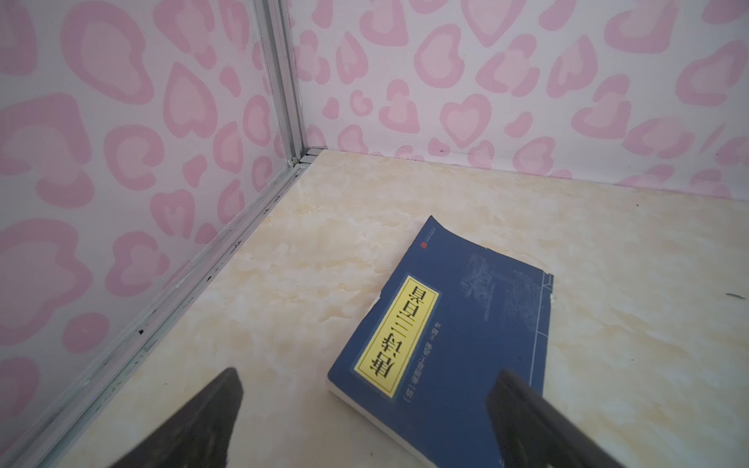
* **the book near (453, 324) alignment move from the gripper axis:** Right by 7.2 cm, down by 6.7 cm.
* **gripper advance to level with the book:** 9.4 cm.
